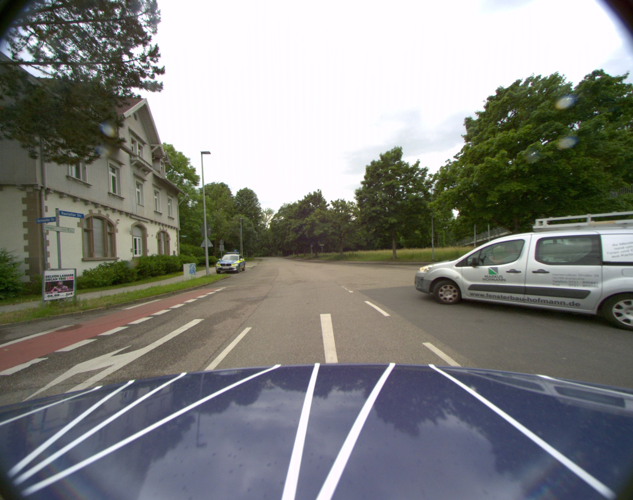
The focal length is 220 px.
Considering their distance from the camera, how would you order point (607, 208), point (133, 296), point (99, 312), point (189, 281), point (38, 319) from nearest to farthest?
point (38, 319) → point (99, 312) → point (133, 296) → point (189, 281) → point (607, 208)

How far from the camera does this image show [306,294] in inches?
333

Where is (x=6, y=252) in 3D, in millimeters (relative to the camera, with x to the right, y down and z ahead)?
(-13279, -17, 9483)

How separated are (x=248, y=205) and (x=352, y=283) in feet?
185

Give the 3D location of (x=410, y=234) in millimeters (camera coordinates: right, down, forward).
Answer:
(9819, -1930, 23635)

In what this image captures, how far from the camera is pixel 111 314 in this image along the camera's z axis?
691cm

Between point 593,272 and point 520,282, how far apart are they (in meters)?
0.96

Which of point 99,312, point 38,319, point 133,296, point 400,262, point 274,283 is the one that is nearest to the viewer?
point 38,319

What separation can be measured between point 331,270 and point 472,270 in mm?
13072

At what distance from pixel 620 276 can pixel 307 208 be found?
40947 millimetres

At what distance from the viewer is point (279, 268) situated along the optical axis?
2407 centimetres

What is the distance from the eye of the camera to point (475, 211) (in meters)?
18.2

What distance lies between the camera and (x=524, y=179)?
15.7 m

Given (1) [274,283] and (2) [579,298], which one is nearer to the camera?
(2) [579,298]

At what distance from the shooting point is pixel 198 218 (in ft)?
113

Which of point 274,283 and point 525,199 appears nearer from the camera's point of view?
point 274,283

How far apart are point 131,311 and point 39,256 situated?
6971 mm

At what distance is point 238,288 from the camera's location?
36.0 ft

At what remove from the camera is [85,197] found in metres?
12.3

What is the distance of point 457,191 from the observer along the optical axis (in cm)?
1653

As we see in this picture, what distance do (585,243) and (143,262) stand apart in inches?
797

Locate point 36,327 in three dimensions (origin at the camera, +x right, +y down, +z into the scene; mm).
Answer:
(-7361, 1972, 5826)

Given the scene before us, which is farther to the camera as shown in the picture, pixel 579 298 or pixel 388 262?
pixel 388 262
